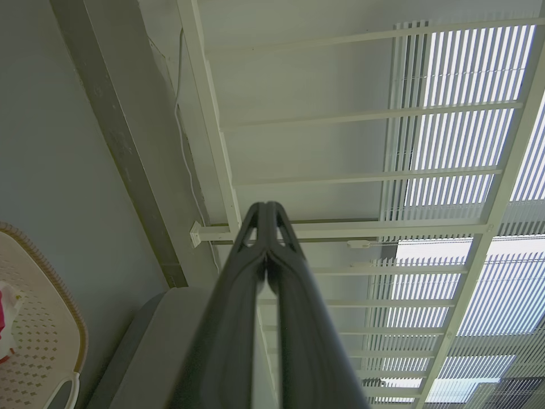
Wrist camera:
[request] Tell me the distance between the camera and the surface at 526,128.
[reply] 69.6 cm.
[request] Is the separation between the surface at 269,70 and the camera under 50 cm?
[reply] No.
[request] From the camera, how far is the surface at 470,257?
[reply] 96.0 cm.
